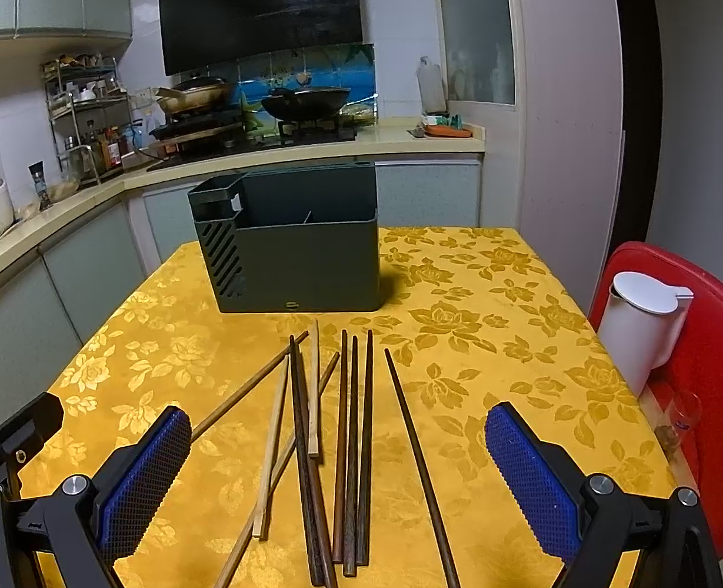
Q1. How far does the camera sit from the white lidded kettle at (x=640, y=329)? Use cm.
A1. Looks like 45.5 cm.

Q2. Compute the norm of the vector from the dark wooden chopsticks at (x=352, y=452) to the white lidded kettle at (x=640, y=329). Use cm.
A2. Best guess: 50.5 cm.

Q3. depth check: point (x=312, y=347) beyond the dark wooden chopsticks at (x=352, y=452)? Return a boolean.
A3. true

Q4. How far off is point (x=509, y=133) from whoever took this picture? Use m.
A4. Somewhere near 0.788 m.

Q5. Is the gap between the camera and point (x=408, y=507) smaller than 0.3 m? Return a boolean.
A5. true

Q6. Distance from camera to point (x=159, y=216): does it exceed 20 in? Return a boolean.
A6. true

